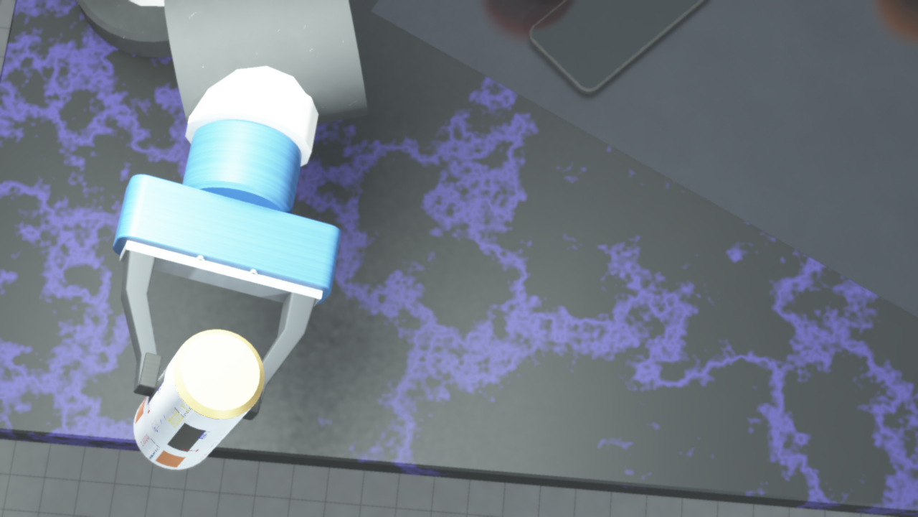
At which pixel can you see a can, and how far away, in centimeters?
(199, 399), 96.4 centimeters

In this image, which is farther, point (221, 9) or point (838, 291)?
point (838, 291)

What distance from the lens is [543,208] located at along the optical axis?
1.330 metres

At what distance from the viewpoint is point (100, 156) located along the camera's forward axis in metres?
1.347

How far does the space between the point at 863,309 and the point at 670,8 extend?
11.34 inches

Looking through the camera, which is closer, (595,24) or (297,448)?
(297,448)

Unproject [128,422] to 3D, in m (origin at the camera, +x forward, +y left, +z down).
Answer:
(1.272, 0.247, 0.122)

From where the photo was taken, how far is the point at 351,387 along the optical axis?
128.1 centimetres

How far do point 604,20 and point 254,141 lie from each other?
413 mm

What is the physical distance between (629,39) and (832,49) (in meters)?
0.164

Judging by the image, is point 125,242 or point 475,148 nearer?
point 125,242

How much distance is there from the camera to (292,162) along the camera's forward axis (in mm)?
1083

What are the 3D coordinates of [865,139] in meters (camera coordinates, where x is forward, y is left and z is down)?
(1.348, -0.321, -0.094)

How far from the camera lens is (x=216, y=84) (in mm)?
1082

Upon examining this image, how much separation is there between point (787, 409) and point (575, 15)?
1.180 feet

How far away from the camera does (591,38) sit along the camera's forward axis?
1.372 metres

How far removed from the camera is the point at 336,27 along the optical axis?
1083mm

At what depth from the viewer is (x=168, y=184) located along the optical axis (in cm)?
105.6
